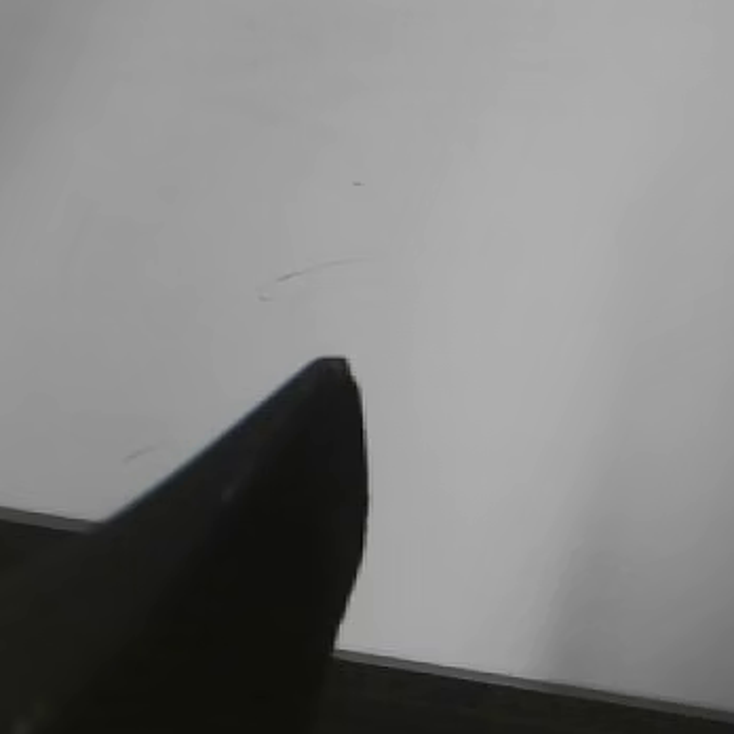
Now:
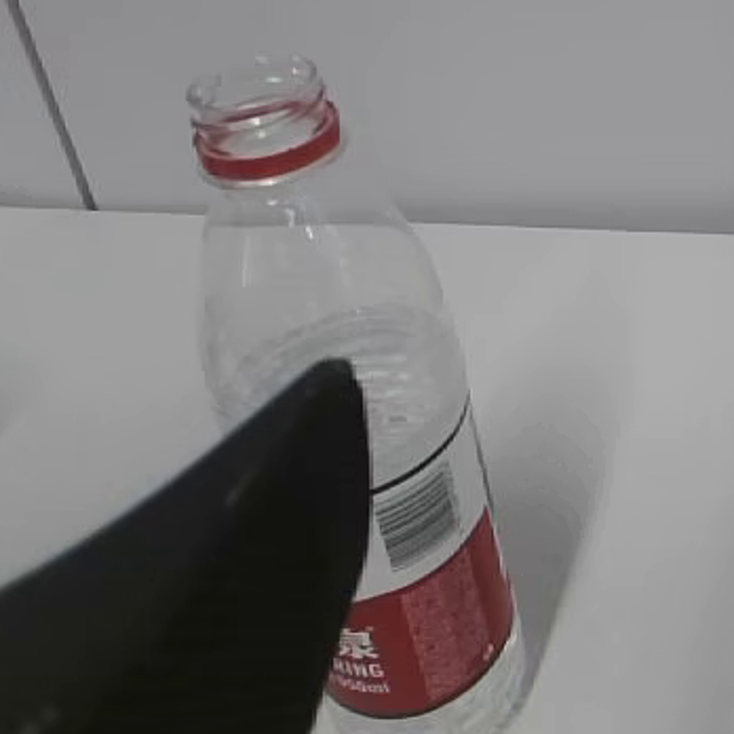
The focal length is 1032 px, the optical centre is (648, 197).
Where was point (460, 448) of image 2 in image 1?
out of view
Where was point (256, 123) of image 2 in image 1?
out of view
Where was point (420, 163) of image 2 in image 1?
out of view
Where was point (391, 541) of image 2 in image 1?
out of view
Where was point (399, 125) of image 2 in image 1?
out of view
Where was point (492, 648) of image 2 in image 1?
out of view
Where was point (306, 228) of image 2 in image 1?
out of view
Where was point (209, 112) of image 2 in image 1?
out of view
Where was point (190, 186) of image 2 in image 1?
out of view
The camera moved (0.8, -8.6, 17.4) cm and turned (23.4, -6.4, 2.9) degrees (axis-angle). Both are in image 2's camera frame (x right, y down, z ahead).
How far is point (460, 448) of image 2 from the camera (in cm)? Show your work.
Same point in image 1: out of view, so can't triangulate
Estimated depth: about 27.9 cm
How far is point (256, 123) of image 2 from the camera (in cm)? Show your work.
Same point in image 1: out of view, so can't triangulate
Estimated depth: about 22.7 cm
